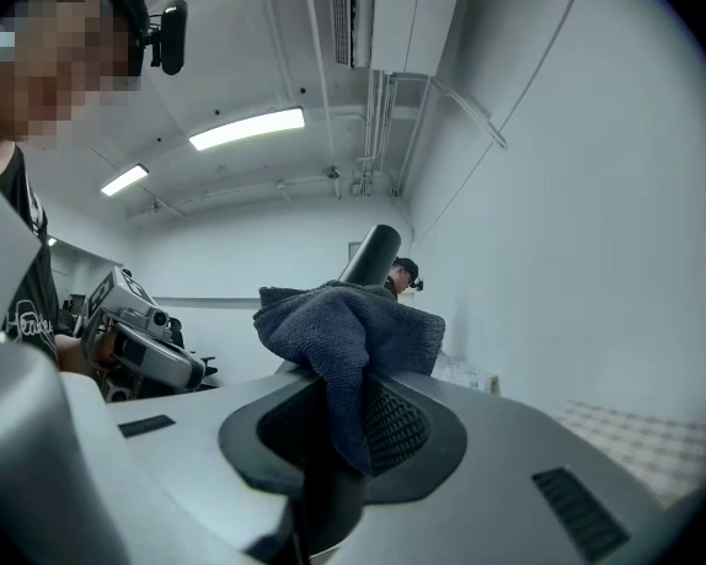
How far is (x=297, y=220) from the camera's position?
105.19 inches

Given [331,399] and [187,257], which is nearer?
[331,399]

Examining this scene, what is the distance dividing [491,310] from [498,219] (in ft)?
1.94

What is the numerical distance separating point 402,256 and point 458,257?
1069mm

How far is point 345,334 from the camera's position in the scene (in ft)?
0.32

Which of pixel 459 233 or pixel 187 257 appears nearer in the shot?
pixel 459 233

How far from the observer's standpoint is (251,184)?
2295 millimetres

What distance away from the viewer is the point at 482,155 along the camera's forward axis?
38.32 inches

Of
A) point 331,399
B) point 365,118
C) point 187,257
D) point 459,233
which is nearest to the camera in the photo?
point 331,399

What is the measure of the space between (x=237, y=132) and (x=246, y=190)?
1.27 meters

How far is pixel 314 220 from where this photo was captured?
105.06 inches

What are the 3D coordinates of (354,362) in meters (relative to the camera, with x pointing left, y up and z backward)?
(-0.001, -0.042, -0.093)

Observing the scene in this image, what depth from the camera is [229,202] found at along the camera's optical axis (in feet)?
8.72

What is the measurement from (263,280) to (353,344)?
279.2 centimetres

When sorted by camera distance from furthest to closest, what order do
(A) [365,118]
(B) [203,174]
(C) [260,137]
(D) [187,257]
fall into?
(D) [187,257]
(B) [203,174]
(C) [260,137]
(A) [365,118]

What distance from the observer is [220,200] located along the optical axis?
255.3 cm

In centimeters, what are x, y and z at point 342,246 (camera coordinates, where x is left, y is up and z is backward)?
(14.7, 50.7, -259.6)

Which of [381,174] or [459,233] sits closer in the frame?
[459,233]

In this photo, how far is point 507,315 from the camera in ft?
3.12

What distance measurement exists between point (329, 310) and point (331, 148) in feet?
7.42

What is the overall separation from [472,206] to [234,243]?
317.2cm

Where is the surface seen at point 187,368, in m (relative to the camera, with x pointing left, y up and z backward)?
(0.128, -0.070, -0.108)

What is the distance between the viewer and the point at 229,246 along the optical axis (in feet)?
8.64
